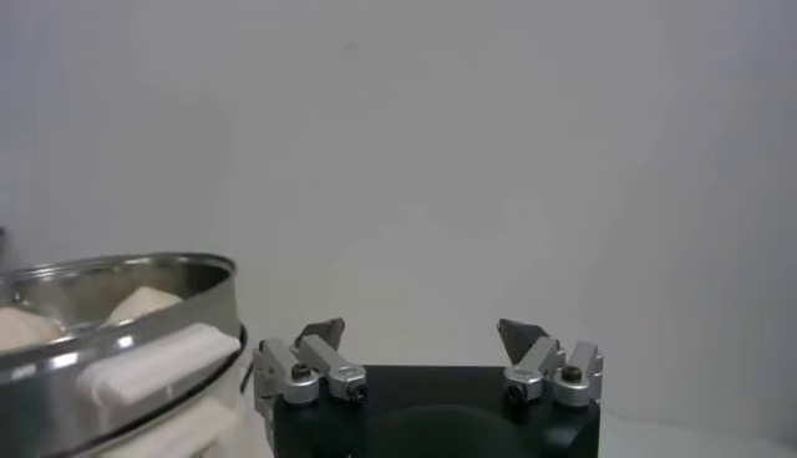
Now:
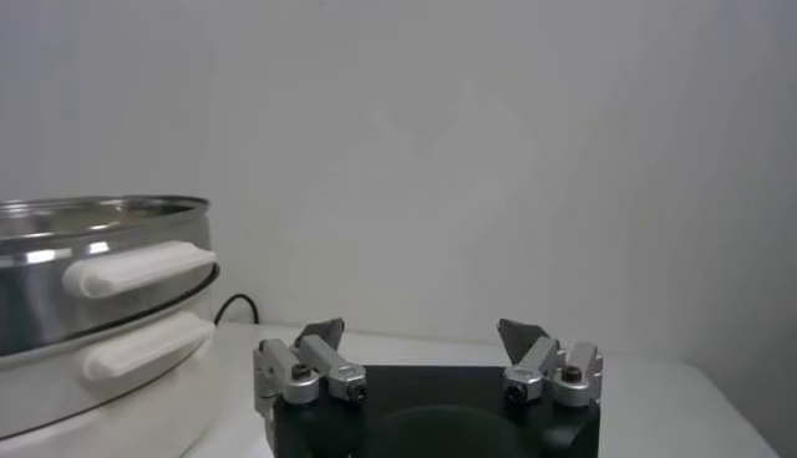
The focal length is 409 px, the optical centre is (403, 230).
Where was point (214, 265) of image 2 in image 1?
[242, 334]
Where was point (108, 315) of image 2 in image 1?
[125, 417]
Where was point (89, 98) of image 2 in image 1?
[125, 146]
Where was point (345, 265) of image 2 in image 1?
[380, 316]
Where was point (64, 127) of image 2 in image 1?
[103, 174]
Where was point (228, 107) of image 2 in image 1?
[258, 153]
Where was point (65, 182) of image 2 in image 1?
[104, 227]
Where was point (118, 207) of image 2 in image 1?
[146, 265]
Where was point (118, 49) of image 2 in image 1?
[153, 97]
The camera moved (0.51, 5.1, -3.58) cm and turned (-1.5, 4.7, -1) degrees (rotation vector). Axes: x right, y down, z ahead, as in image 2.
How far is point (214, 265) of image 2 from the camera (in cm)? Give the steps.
In image 1: (242, 334)
Lens distortion: small
Without the rotation = (242, 334) rotated by (1.5, -4.7, 1) degrees = (201, 323)
Shift in y = 323 − 265 = 58 px
Pixels from centre = 323 − 230 = 93 px
Depth = (focal length × move down − pixels from centre × move ahead) / shift = (409 × 5.1 − 93 × (-3.58)) / 58 = (2085.9 − (-332.94)) / 58 = 2418.84 / 58 = 41.7 cm
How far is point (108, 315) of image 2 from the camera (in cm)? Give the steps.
In image 1: (125, 417)
Lens distortion: small
Without the rotation = (125, 417) rotated by (1.5, -4.7, 1) degrees = (73, 410)
Shift in y = 410 − 315 = 95 px
Pixels from centre = 410 − 230 = 180 px
Depth = (focal length × move down − pixels from centre × move ahead) / shift = (409 × 5.1 − 180 × (-3.58)) / 95 = (2085.9 − (-644.4)) / 95 = 2730.3 / 95 = 28.7 cm
